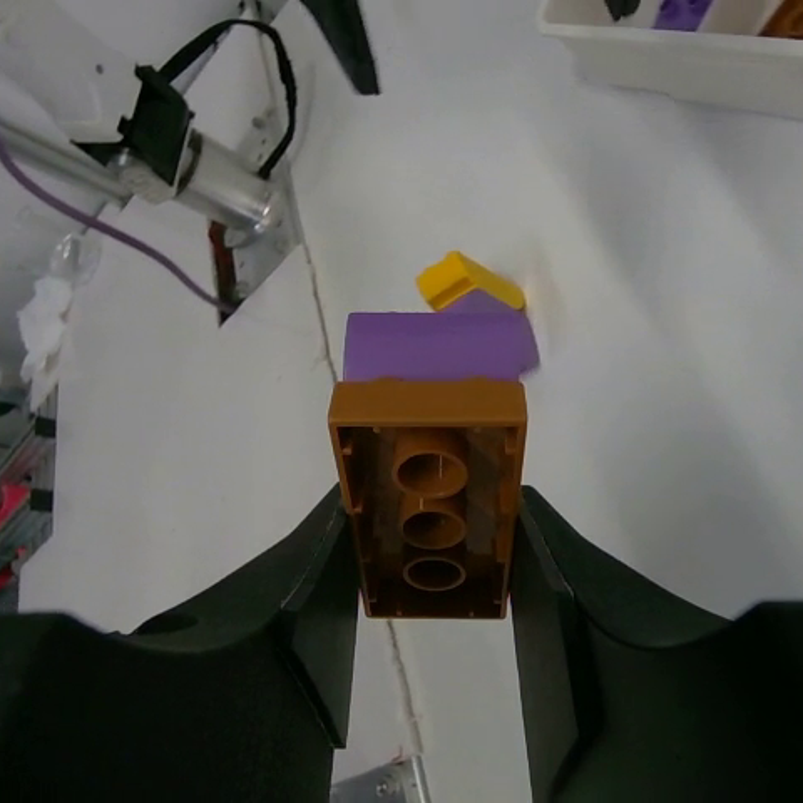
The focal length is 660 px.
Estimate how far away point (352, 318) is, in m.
0.121
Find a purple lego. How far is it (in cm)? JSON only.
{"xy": [435, 347], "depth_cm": 11.7}
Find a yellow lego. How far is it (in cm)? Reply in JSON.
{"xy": [457, 275], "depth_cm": 35.1}
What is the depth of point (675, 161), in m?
0.347
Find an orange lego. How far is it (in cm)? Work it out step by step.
Location: (427, 452)
Opposite edges: (343, 498), (519, 498)
Size in pixels = 519 − 343 = 176 px
Actual size ≈ 3.1 cm
Depth = focal length × actual size / size in pixels = 660 × 3.1 / 176 = 11.6 cm
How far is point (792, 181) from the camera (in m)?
0.303
